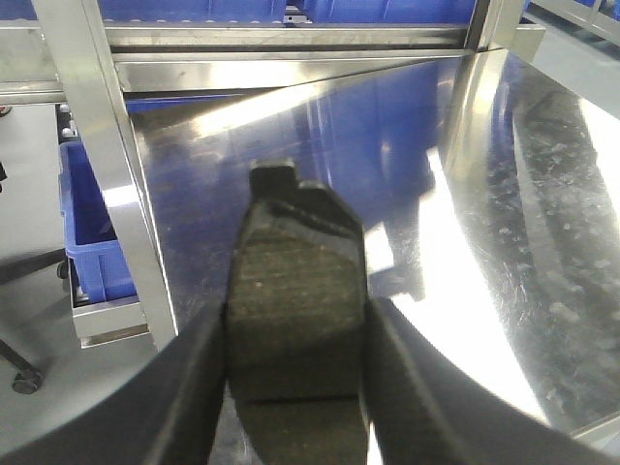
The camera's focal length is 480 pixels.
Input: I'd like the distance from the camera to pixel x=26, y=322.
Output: 1409 millimetres.
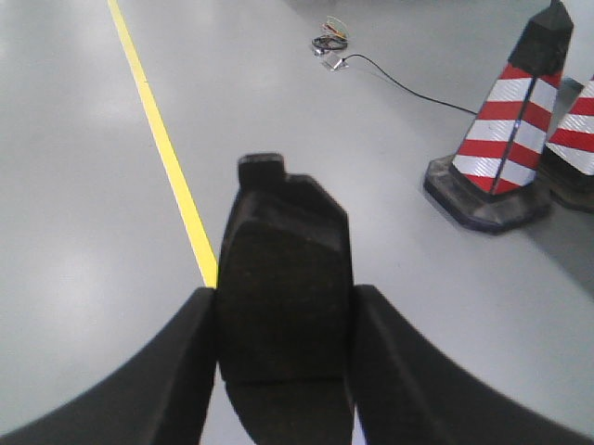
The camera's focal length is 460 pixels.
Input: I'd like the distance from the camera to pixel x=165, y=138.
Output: 1892 millimetres.
